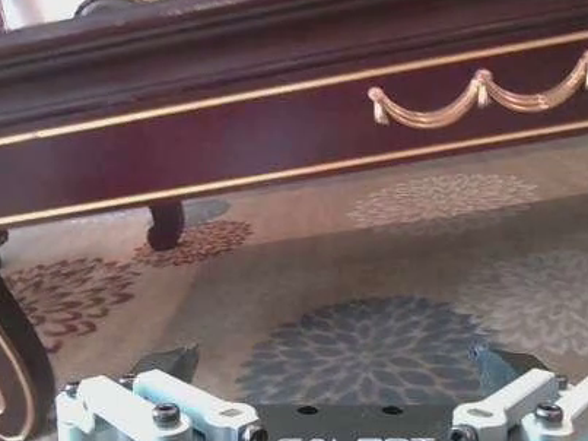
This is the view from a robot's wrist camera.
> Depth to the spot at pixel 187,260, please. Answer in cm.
The spot at pixel 187,260 sits about 134.9 cm away.
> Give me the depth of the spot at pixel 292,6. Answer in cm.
Maybe 55.1 cm.
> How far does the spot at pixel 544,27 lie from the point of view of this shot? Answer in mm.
The depth is 565 mm.
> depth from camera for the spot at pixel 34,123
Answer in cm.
I'd estimate 63.6 cm.
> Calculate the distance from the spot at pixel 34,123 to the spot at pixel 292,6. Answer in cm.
Approximately 31.4 cm.
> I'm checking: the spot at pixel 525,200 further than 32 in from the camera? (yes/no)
yes
